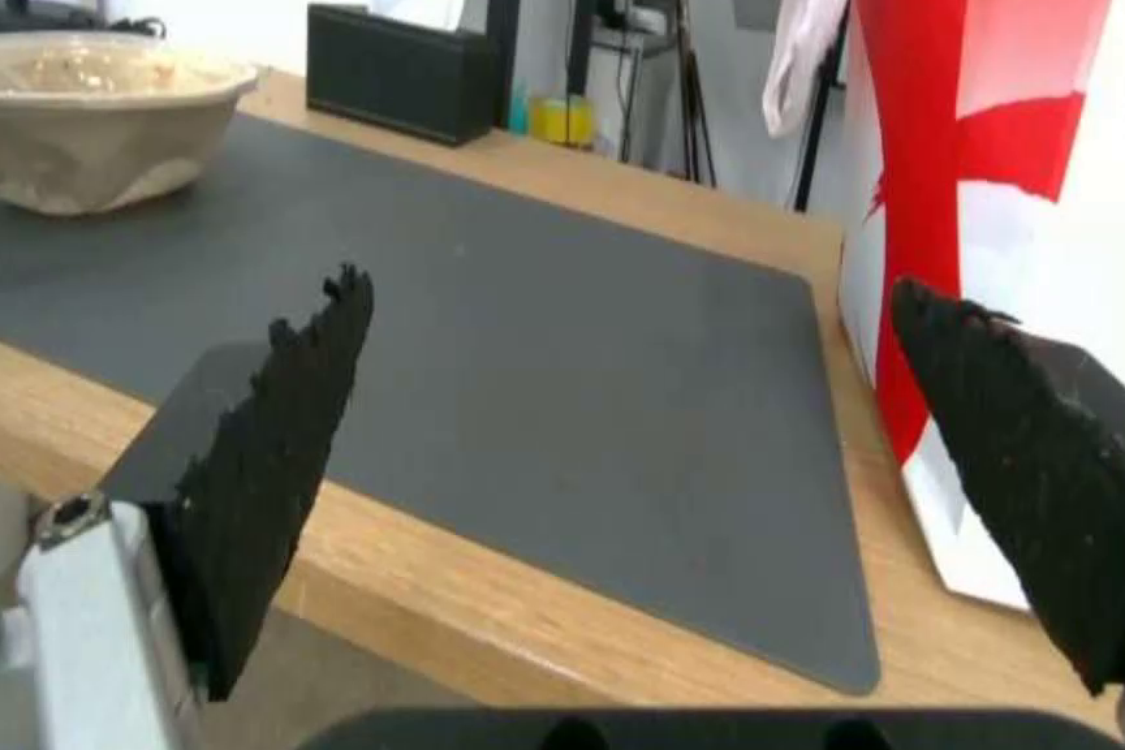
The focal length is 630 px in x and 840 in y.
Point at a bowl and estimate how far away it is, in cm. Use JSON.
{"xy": [80, 121], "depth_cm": 38.4}
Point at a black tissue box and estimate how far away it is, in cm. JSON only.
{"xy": [387, 72], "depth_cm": 76.2}
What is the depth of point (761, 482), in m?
0.329
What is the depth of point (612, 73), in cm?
211.5
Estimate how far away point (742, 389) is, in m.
0.403
